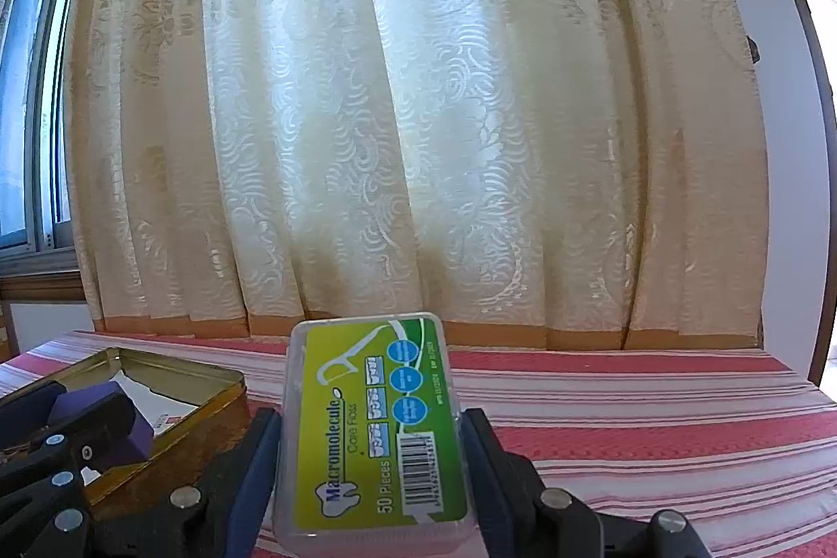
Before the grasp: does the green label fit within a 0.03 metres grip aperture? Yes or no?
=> no
